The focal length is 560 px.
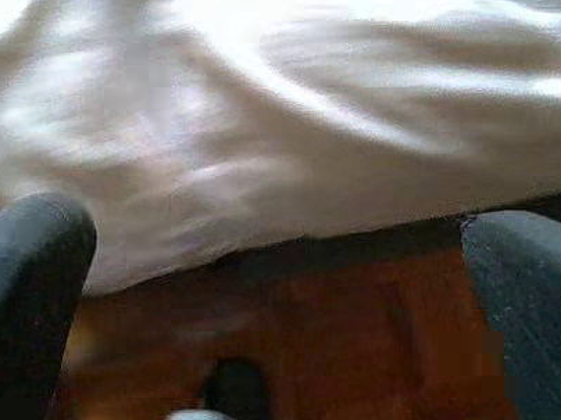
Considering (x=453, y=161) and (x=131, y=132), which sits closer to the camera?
(x=131, y=132)

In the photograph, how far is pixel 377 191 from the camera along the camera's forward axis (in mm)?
316

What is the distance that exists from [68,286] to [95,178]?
0.616 ft

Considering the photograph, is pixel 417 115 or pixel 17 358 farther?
pixel 417 115

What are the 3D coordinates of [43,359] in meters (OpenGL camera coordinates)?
(-0.035, -0.022, -0.082)

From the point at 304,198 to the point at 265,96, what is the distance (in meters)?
0.068

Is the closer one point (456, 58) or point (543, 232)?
point (543, 232)

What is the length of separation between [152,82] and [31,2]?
0.207ft

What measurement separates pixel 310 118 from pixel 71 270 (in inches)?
7.73

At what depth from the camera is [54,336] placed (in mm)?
87

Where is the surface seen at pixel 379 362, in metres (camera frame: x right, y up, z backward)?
(0.121, -0.185, -0.698)

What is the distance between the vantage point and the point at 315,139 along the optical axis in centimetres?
28.1

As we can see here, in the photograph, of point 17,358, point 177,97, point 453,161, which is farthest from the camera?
point 453,161

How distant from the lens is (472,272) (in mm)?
104

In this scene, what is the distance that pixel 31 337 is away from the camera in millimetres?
76

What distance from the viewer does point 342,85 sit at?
10.61 inches

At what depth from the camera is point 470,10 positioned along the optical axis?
0.868 ft

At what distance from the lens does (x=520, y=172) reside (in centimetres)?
32.0

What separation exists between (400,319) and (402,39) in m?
0.493

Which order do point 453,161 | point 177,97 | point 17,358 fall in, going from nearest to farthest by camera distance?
1. point 17,358
2. point 177,97
3. point 453,161

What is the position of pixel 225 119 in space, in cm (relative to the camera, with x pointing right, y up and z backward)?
(-2.6, 4.4, -27.0)

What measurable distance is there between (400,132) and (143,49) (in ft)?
0.435

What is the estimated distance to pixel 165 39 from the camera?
0.846ft
